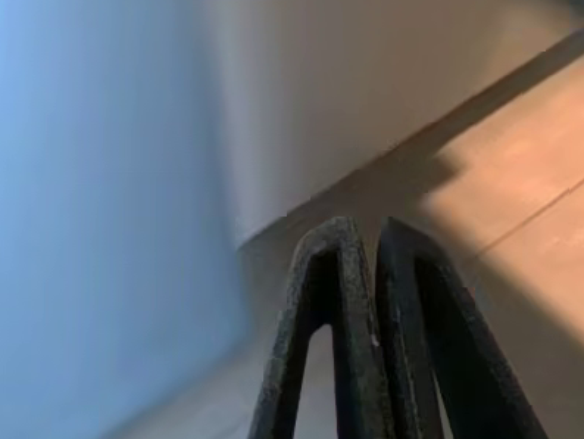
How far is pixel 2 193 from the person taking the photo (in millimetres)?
765

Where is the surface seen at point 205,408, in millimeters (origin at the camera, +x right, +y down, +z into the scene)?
(-109, 236, 1162)

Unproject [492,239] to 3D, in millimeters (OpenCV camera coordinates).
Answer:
(278, 29, 1323)

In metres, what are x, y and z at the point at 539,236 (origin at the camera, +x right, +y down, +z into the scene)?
(0.342, 0.025, 1.314)

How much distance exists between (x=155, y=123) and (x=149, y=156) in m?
0.038

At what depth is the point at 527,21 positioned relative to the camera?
1298mm

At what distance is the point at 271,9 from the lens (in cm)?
94.8

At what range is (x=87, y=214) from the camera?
845 millimetres

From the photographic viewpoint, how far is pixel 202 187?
929mm

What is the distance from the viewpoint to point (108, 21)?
72.9cm

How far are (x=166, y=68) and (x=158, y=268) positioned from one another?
0.801 ft

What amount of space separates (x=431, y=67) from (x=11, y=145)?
63.5 cm

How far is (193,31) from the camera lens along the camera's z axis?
79.5cm

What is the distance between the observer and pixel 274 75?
3.347 feet

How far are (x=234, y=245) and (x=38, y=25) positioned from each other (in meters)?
0.400

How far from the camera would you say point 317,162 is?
46.60 inches
